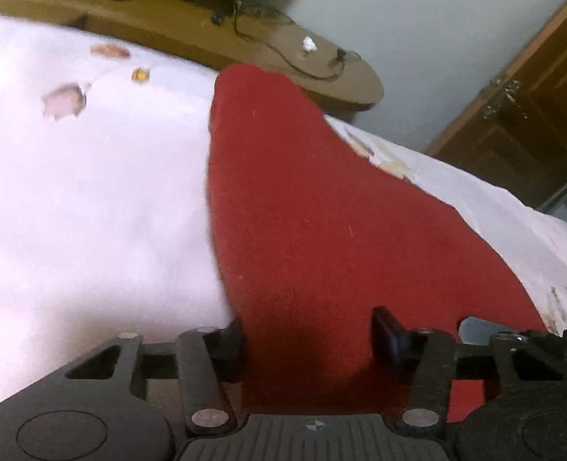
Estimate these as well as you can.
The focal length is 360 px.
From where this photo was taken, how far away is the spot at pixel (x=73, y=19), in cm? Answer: approximately 39.2 cm
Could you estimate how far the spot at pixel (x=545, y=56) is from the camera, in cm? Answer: approximately 92.5 cm
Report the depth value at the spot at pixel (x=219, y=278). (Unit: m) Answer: approximately 0.175 m
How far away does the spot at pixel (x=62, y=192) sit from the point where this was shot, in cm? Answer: approximately 15.4 cm
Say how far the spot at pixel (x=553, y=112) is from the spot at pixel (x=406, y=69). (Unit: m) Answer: approximately 0.715 m
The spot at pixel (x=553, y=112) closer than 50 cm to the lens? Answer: nope
